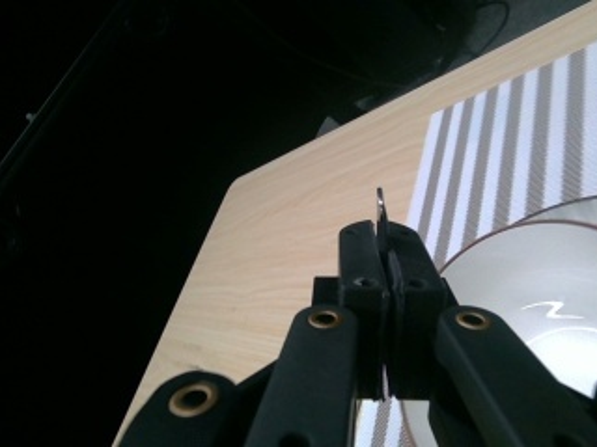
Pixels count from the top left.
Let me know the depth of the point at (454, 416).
6.5 centimetres.
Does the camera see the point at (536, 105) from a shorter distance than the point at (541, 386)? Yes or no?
No.
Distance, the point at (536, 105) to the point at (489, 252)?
17.7 centimetres.
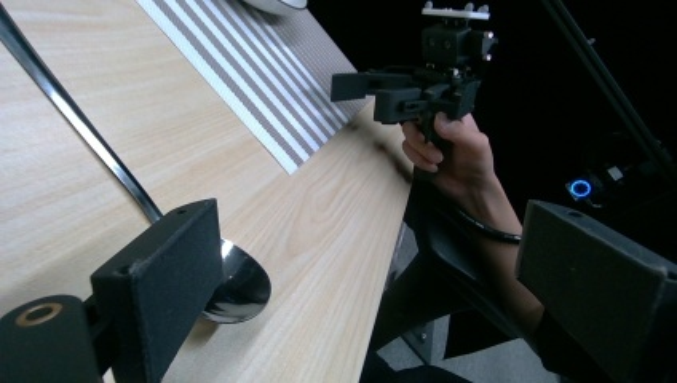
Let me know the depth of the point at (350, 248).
23.4 centimetres.
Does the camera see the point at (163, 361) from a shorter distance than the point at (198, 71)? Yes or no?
Yes.
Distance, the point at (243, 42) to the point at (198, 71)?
7.9 centimetres.
